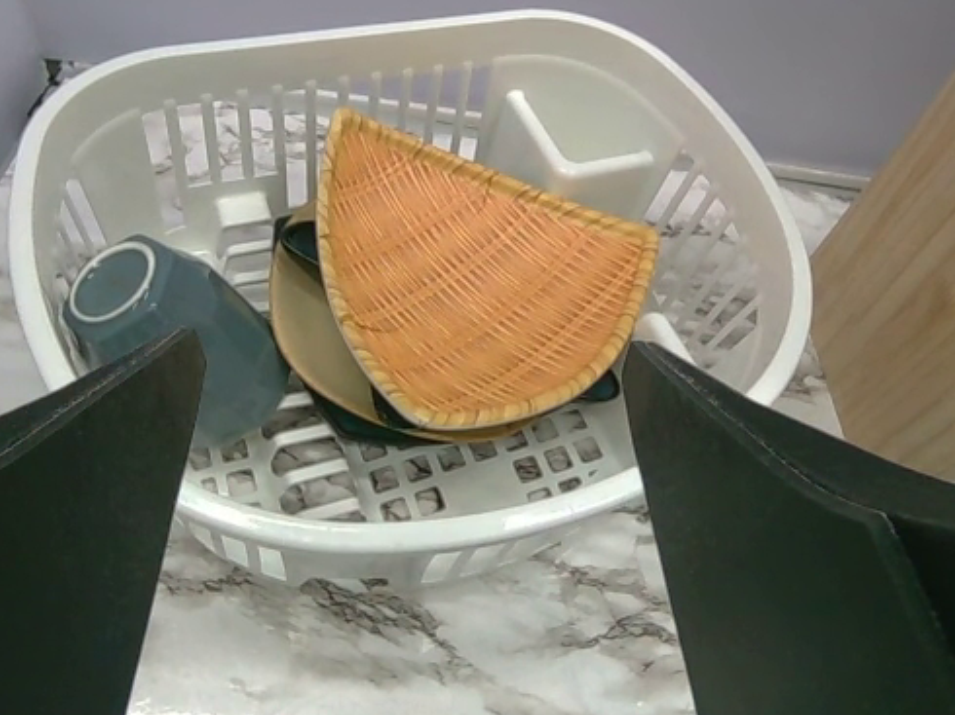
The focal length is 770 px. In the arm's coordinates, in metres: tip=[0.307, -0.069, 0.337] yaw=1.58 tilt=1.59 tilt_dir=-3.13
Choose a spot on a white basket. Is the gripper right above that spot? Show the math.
White basket: pixel (720, 306)
Where the gripper would land: (338, 712)
Gap right in the image ≈ 0.207 m
Gap up in the image ≈ 0.201 m
Image right, in the arm's axes = (cos(yaw), sin(yaw)) = (cos(1.58), sin(1.58)) = (-0.009, 1.000)
Image up, in the arm's axes = (-sin(yaw), cos(yaw)) = (-1.000, -0.009)
Move = gap right × image right + gap up × image up = 0.207 × (-0.009, 1.000) + 0.201 × (-1.000, -0.009) = (-0.203, 0.205) m
Target = tip + move = (0.307, -0.069) + (-0.203, 0.205) = (0.104, 0.136) m
Length of the move = √((-0.203)² + 0.205²) = 0.289 m
Lined up (within 0.02 m)? 0.289 ≥ 0.02, so no
